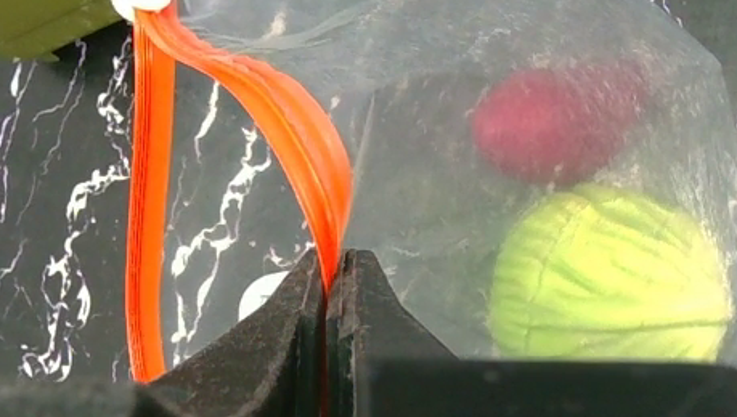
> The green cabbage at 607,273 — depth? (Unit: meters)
0.341 m.
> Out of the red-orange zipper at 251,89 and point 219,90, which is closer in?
The red-orange zipper at 251,89.
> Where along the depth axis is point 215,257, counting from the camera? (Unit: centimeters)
44.7 cm.
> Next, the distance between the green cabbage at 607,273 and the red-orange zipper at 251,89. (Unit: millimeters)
244 mm.
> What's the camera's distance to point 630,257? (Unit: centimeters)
34.0 cm.
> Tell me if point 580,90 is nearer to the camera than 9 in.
No.
